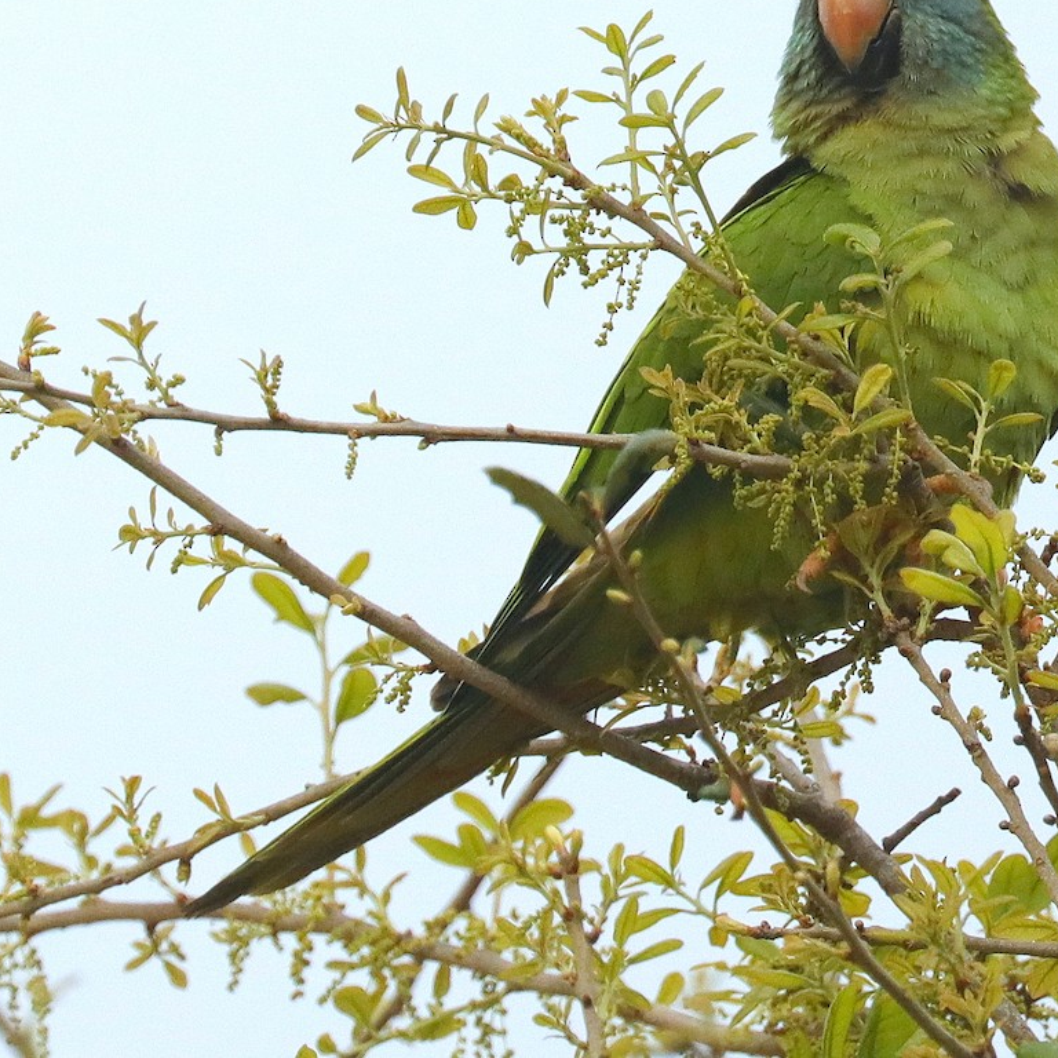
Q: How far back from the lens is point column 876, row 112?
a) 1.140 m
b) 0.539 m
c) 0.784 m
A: c
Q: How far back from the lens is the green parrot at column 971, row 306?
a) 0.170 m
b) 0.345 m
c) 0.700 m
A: c
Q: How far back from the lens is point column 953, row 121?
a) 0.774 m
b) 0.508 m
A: a
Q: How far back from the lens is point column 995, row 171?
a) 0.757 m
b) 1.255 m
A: a
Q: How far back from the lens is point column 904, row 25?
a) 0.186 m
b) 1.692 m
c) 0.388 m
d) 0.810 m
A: d
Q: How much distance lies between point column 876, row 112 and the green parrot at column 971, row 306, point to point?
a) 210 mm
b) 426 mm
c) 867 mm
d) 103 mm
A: d
